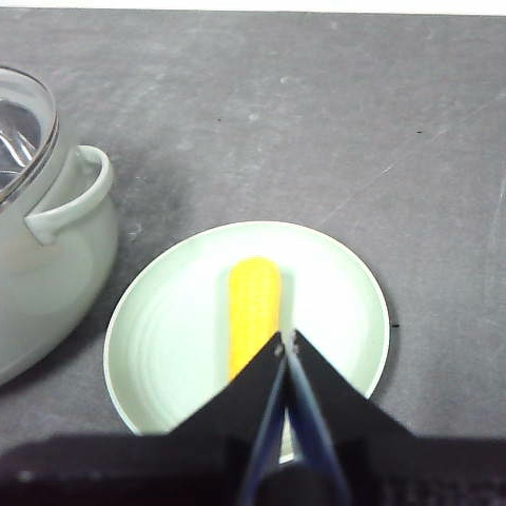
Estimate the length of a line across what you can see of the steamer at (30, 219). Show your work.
Real size ≈ 21.6 cm
Edge pixels: (30, 75), (30, 367)
Size in pixels = 367 - 75 = 292 px
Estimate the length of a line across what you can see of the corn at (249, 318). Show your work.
Real size ≈ 3.6 cm
Edge pixels: (228, 318), (278, 318)
Size in pixels = 278 - 228 = 50 px
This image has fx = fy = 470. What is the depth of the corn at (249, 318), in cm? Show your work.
Depth = focal length · real size / size in pixels = 470 · 3.6 / 50 = 33.8 cm
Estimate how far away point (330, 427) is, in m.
0.082
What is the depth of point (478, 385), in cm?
32.4
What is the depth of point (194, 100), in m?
0.588
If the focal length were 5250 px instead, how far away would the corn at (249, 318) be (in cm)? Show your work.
Depth = focal length · real size / size in pixels = 5250 · 3.6 / 50 = 378.0 cm
